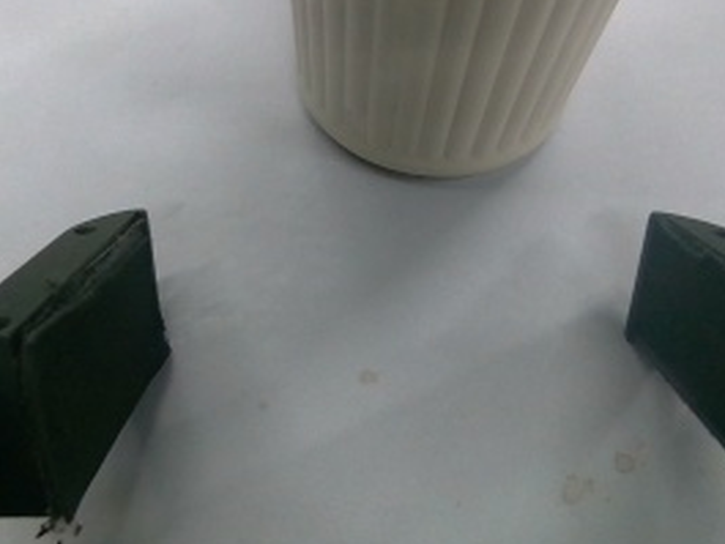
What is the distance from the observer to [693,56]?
0.433ft

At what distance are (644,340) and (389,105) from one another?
5.8 centimetres

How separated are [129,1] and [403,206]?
8.1cm

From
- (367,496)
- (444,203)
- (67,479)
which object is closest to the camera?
(67,479)

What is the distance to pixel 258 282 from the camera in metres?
0.108

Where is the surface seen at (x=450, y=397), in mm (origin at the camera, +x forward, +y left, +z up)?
(101, -15, -21)

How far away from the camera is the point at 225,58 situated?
12.8cm

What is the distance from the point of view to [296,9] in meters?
0.101

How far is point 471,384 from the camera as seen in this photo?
10.2cm

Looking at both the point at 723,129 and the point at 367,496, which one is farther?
the point at 723,129

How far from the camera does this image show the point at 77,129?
12.0 cm

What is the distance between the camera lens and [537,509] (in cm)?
9.5

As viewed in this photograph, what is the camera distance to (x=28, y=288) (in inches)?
2.68

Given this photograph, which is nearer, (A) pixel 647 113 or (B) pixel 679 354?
(B) pixel 679 354

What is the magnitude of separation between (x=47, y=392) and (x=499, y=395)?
0.226ft

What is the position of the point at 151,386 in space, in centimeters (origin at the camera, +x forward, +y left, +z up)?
(10.1, 3.6, -1.9)

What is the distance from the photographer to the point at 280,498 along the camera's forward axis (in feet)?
0.309

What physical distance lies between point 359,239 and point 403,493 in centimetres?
4.5

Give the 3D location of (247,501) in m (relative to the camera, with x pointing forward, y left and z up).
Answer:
(0.094, 0.018, -0.036)

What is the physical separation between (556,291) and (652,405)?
0.98 inches

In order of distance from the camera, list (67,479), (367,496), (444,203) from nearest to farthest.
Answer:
(67,479) < (367,496) < (444,203)

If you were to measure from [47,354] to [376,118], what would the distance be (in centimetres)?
6.6

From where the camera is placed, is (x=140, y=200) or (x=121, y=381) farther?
(x=140, y=200)
